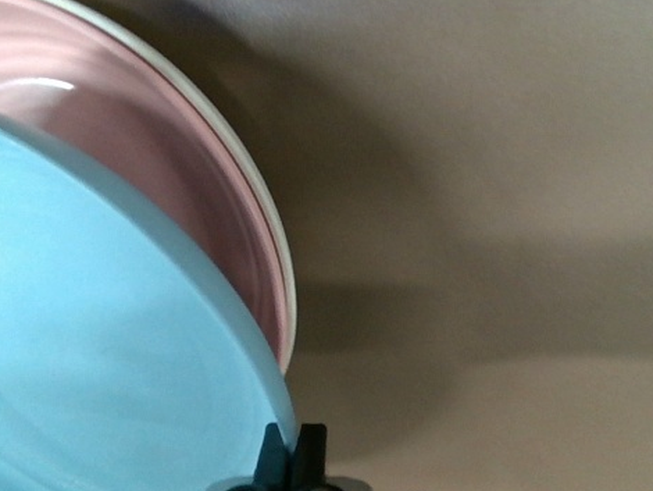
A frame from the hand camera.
> Compute the depth of the point at (282, 306) in camera coordinates. [cm]
16.9 cm.
> Estimate the camera's range to the point at (434, 305). [cm]
19.4 cm.
> Work out how far the point at (15, 415) is from the point at (13, 362). [cm]
2.4 cm.
> Which lies at a shorter distance from the camera: the point at (13, 362) or the point at (174, 110)?
The point at (174, 110).
> Please identify which of the point at (374, 434) and the point at (15, 415) is nearest the camera.
The point at (15, 415).
> Estimate the distance between the camera and the point at (550, 105). [cm]
15.2 cm.
